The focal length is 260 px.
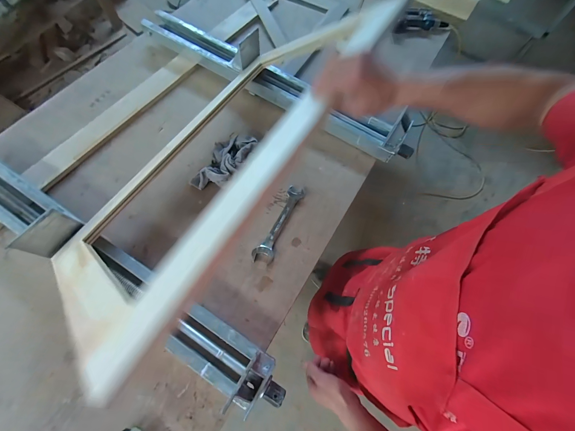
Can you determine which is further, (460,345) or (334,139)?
(334,139)

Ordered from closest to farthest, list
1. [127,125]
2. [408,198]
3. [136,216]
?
[136,216]
[127,125]
[408,198]

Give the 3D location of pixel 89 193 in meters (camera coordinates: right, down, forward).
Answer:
(-0.538, -0.058, 0.699)

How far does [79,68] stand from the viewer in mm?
2060

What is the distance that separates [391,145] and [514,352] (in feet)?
2.269

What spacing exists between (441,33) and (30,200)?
5.274 feet

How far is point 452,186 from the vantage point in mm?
1692

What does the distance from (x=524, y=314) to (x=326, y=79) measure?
1.157 ft

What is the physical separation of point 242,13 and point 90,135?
2.475 ft

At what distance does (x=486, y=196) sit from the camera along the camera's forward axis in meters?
1.648

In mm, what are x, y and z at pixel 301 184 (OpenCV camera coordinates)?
(43, -89, 751)

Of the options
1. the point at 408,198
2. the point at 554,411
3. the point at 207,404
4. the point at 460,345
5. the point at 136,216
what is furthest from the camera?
the point at 408,198

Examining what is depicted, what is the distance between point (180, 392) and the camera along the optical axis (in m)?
0.539

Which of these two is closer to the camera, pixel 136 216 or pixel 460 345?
pixel 460 345

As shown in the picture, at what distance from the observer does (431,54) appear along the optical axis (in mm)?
1121

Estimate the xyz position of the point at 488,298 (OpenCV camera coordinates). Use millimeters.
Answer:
(168, 70, 214)

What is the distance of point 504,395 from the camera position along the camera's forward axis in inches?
6.91

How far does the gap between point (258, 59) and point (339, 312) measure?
0.793 m

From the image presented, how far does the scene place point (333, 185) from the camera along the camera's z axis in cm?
76.5

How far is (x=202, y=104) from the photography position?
84.7 cm

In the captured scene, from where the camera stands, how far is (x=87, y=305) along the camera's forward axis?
0.355 m

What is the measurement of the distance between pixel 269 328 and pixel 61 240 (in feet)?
1.666

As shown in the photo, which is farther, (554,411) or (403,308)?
(403,308)
